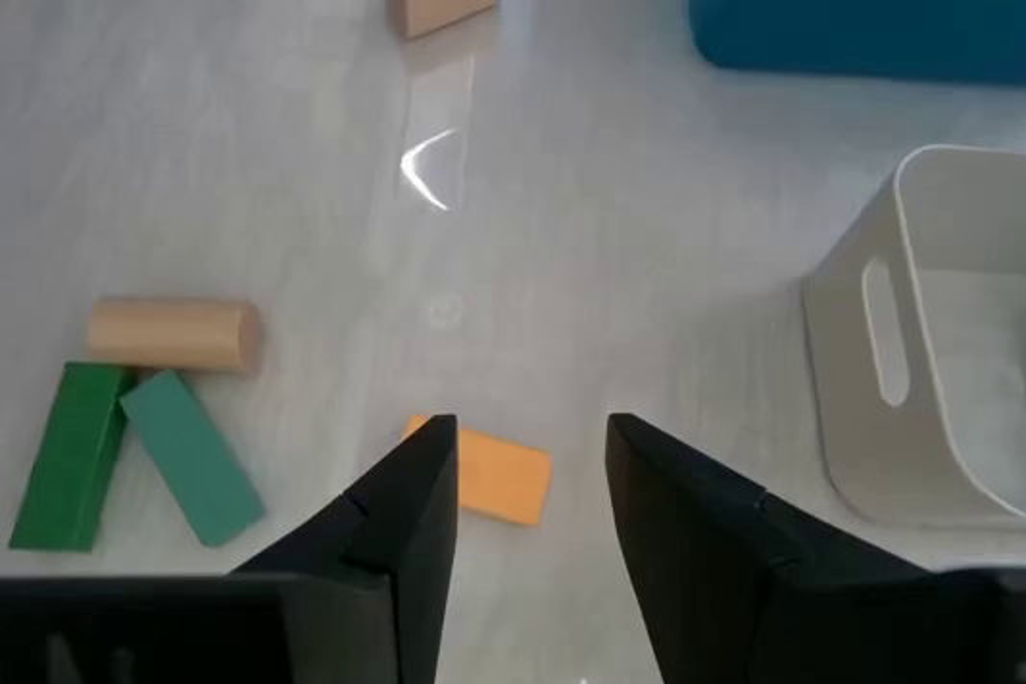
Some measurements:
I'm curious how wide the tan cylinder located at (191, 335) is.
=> 2.7cm
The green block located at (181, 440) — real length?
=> 7.1cm
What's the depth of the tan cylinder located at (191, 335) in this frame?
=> 24.6cm
